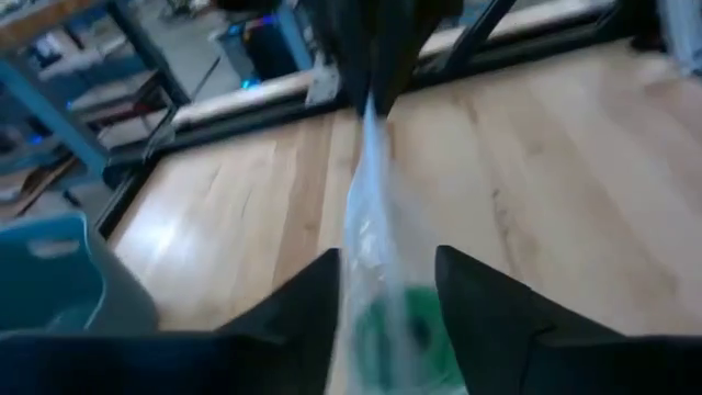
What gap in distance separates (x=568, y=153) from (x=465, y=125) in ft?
0.388

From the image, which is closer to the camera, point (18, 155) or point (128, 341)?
point (128, 341)

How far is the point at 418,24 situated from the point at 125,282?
0.321m

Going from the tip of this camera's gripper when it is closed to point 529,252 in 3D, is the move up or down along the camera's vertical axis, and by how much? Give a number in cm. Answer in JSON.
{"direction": "down", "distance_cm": 2.3}

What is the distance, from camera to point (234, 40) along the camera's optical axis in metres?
2.209

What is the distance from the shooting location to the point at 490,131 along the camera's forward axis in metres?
0.404

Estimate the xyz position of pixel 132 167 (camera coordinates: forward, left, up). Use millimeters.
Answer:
(574, 360, 54)

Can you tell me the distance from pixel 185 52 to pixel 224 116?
13.438 feet

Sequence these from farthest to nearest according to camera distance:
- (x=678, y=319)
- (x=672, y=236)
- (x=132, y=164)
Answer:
(x=132, y=164) > (x=672, y=236) > (x=678, y=319)

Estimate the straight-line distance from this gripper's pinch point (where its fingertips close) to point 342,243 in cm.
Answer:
24.5

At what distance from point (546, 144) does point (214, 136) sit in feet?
1.588

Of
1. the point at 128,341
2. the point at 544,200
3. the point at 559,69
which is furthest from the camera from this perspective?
the point at 559,69

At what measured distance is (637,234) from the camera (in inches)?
10.59

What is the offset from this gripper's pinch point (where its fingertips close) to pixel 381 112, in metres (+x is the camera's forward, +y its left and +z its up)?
(0.025, 0.000, 0.052)

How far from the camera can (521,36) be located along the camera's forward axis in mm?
499

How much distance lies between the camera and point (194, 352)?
0.034 m

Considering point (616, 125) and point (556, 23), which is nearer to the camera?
point (616, 125)

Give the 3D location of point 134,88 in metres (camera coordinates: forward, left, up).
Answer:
(1.498, 0.931, 0.476)

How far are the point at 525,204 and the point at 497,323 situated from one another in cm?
28.1

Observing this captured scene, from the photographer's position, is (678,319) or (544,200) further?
(544,200)

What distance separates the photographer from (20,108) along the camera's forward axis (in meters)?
1.928

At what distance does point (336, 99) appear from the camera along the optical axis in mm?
531

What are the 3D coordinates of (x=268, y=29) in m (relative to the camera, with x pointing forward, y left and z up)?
(2.088, 0.502, 1.011)

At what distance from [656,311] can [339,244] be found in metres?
0.247

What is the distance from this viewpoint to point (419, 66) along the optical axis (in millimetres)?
519

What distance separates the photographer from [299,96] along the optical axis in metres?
0.578

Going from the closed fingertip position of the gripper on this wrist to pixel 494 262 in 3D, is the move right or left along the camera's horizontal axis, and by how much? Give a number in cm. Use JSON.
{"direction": "right", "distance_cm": 10.4}
